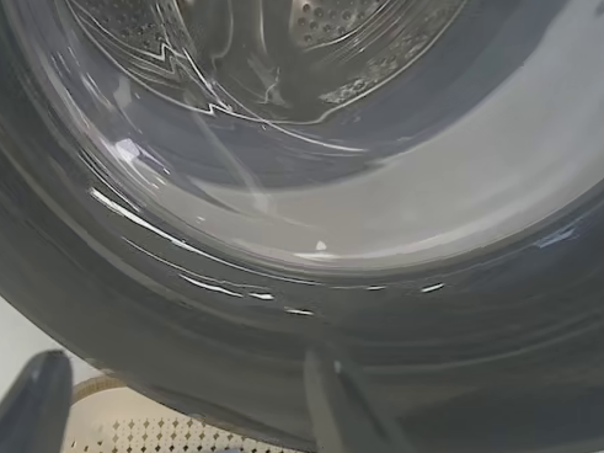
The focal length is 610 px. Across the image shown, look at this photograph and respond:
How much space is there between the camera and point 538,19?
369 mm

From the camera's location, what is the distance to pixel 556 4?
36.6 centimetres

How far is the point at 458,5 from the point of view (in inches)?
14.82

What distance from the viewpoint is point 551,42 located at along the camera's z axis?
1.240ft

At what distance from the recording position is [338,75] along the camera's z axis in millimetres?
403
